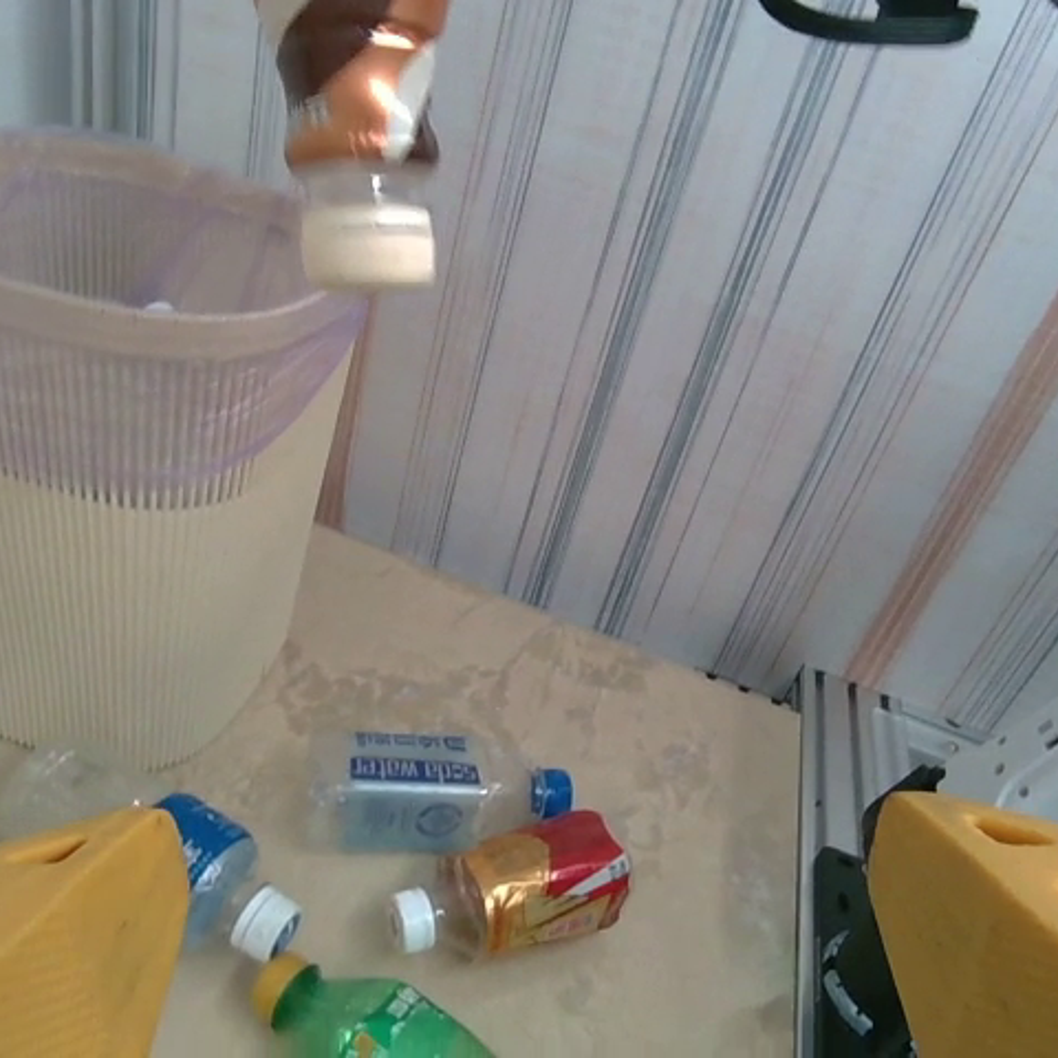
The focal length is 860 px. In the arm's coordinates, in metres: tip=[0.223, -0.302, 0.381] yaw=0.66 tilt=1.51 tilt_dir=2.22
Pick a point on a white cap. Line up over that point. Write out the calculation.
White cap: pixel (265, 924)
Spot straight below the gripper: below the image
Gap right in the image ~ -0.053 m
Gap up in the image ~ 0.197 m
Image right, in the arm's axes = (cos(yaw), sin(yaw)) = (cos(0.66), sin(0.66)) = (0.790, 0.613)
Image up, in the arm's axes = (-sin(yaw), cos(yaw)) = (-0.613, 0.790)
Move = gap right * image right + gap up * image up = -0.053 * (0.790, 0.613) + 0.197 * (-0.613, 0.790) = (-0.163, 0.123) m
New position = tip + move = (0.223, -0.302) + (-0.163, 0.123) = (0.060, -0.179) m
Distance to move = sqrt((-0.163)**2 + 0.123**2) = 0.204 m
Already lined up (within 0.02 m)? 0.204 >= 0.02, so no
